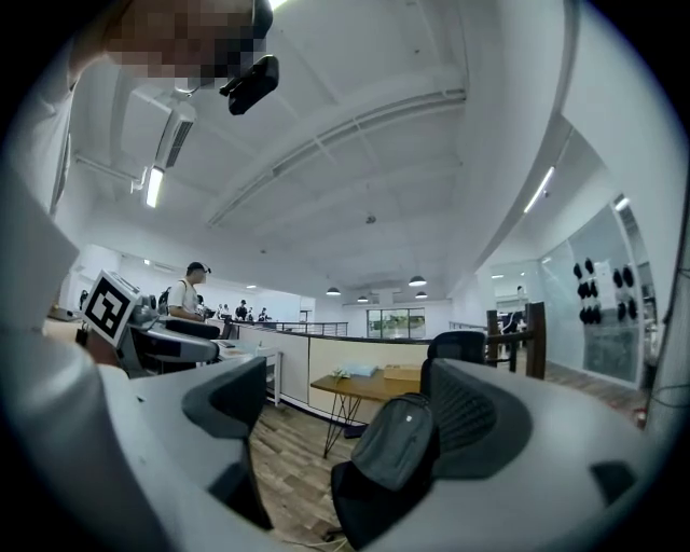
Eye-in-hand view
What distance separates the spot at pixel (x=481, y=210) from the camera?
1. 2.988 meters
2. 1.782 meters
2. 1.782 meters
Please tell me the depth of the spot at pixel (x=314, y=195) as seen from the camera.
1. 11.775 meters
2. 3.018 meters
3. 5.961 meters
2. 3.018 meters
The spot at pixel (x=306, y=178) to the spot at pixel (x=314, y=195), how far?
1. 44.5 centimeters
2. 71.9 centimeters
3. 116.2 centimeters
1. 44.5 centimeters
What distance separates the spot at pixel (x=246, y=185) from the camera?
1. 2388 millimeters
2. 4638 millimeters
1. 2388 millimeters
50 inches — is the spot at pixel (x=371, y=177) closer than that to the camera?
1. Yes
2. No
2. No
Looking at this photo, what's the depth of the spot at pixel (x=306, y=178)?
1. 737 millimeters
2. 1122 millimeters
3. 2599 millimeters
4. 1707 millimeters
3. 2599 millimeters
